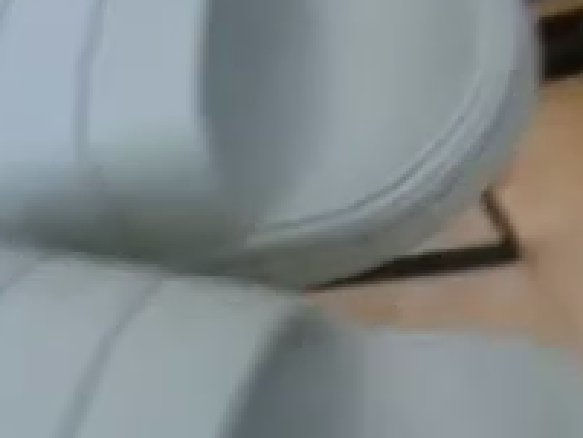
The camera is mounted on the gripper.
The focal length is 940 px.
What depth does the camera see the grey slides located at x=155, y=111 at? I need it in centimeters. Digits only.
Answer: 19
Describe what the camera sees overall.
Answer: This is a blurry close-up of two pale grey items that look like slide sandals with wide straps, one above the other. Behind them is a tan or light orange surface with a dark, angular line on it. Something dark is partly visible at the upper right edge.
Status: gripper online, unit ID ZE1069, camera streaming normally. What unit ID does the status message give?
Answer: ZE1069
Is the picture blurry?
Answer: Yes, it is blurry.
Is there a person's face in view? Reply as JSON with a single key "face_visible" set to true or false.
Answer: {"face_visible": false}
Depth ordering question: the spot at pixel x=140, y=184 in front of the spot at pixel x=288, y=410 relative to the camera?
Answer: Nope.
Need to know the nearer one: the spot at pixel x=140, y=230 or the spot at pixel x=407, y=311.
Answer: spot at pixel x=140, y=230
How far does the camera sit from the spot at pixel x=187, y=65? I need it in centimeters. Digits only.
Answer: 19
